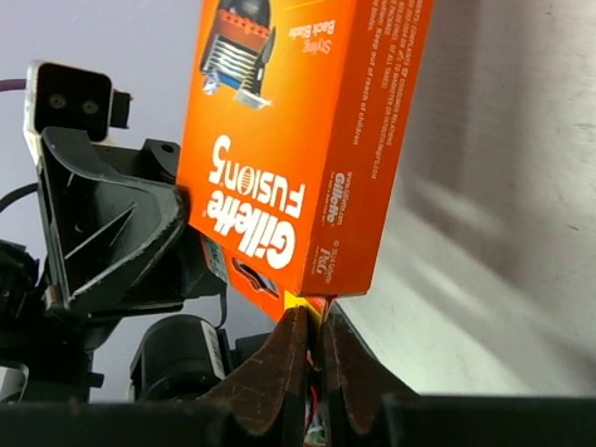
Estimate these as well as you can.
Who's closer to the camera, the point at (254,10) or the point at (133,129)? point at (254,10)
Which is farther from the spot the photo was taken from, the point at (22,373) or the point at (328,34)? point at (22,373)
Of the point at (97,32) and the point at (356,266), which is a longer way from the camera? point at (97,32)
